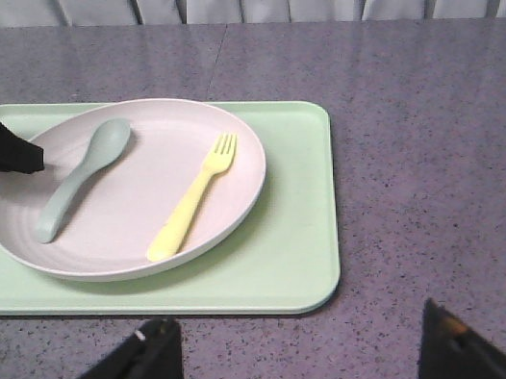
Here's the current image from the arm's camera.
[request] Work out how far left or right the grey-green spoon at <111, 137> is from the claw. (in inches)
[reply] Maybe 6.8 in to the left.
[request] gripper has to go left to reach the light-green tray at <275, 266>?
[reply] Yes
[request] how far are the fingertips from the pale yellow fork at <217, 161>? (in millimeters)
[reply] I estimate 344 mm.
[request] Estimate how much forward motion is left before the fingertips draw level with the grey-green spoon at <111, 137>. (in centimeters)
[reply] It's 34.9 cm.
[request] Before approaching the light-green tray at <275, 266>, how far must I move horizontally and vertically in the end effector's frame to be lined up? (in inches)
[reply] You'd move 0.6 in to the left and 3.4 in down.
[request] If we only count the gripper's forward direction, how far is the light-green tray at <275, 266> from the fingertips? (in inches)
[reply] Estimated 8.7 in.
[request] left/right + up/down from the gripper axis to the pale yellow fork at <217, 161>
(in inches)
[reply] The in-plane displacement from the gripper axis to the pale yellow fork at <217, 161> amounts to 2.8 in to the left and 1.3 in down.
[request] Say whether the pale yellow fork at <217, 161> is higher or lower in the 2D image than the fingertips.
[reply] The pale yellow fork at <217, 161> is higher in the 2D image.
